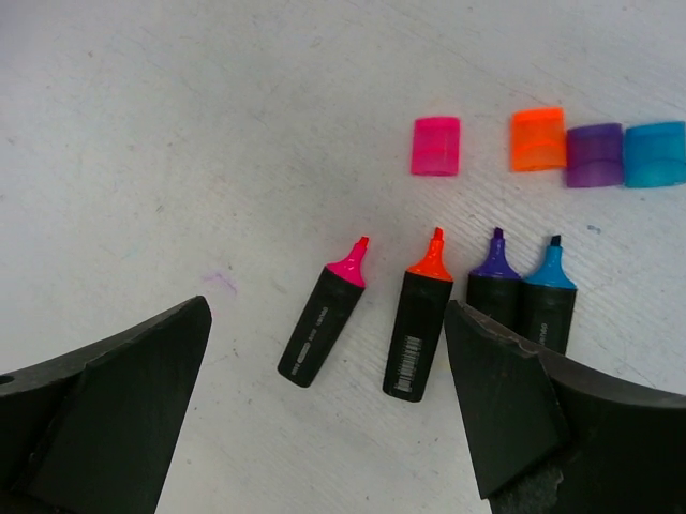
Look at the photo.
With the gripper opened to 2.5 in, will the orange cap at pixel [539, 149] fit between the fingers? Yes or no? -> Yes.
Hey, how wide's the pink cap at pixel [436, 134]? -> Approximately 1.0 in.
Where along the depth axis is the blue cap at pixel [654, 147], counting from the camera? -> Approximately 8.0 in.
